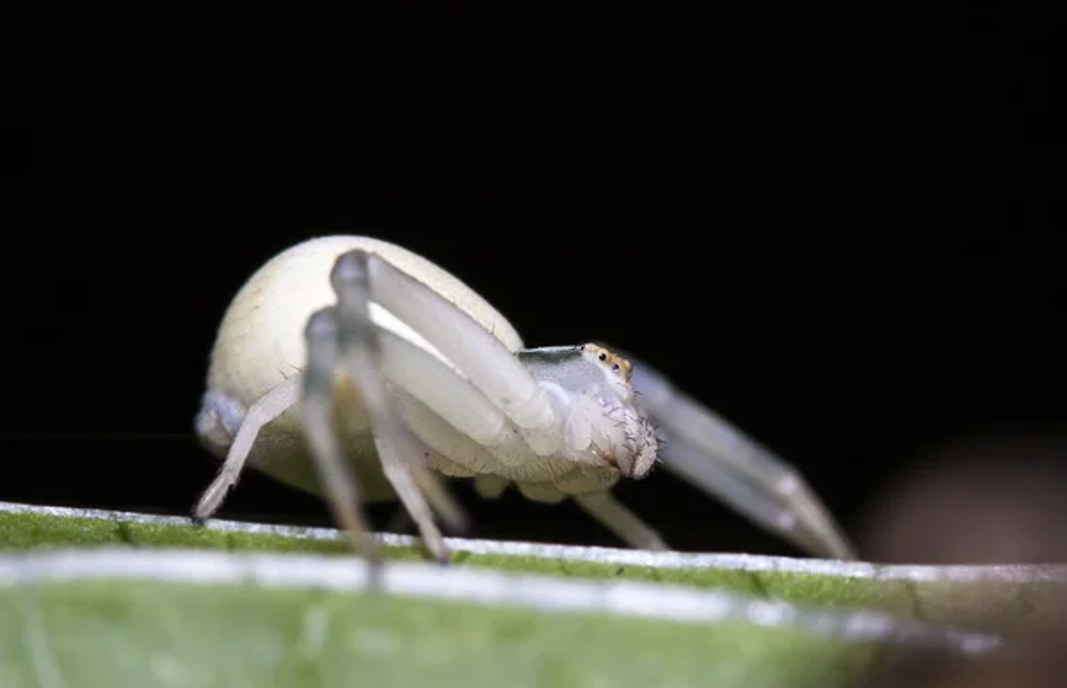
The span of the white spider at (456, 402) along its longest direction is 1.2cm.
